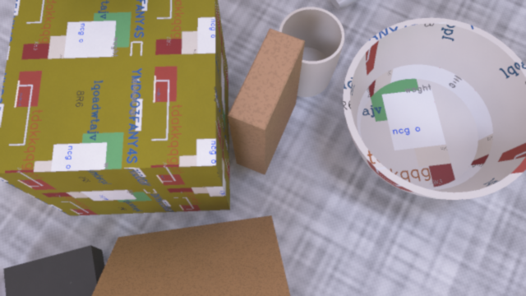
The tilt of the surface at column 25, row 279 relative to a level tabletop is 0 degrees.
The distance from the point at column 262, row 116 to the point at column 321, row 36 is 0.111 m.
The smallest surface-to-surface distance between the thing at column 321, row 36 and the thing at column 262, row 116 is 0.004 m.
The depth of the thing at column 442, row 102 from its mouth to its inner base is 0.047 m.
